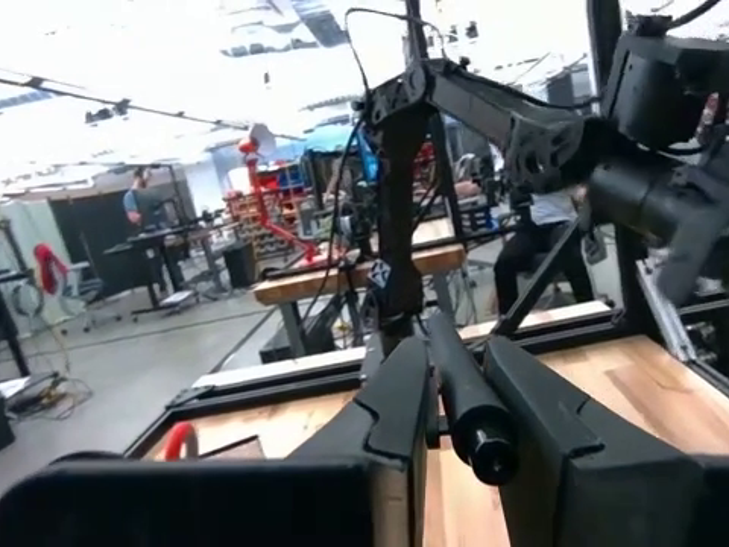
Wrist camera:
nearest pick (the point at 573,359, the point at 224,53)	point at 573,359
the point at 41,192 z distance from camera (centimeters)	509
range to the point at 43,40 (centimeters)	420
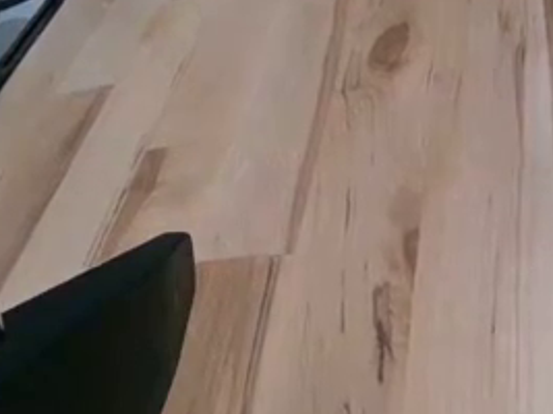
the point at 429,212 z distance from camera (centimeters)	22
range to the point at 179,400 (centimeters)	22
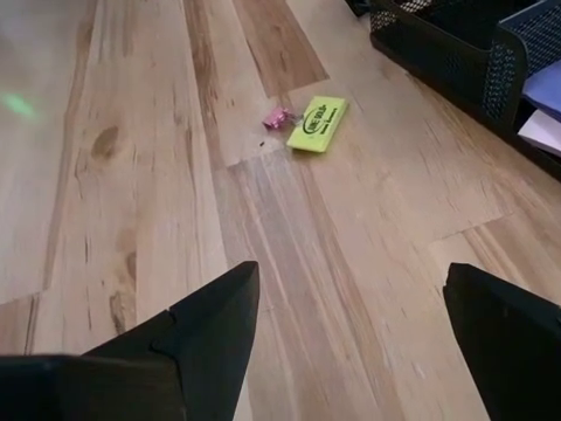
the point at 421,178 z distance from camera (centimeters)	19
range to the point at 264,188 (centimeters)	21
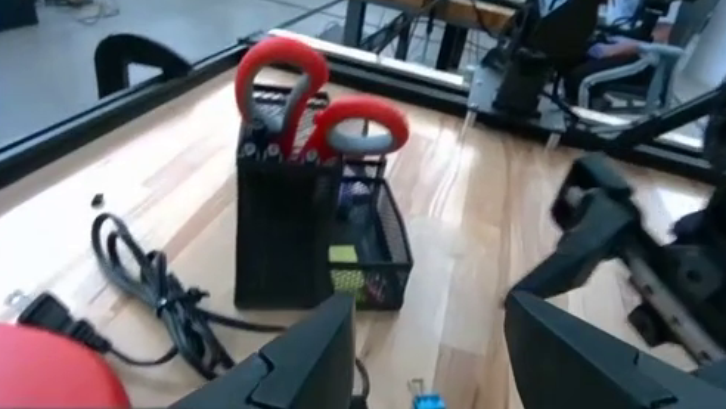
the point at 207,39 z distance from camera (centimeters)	314
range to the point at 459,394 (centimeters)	25
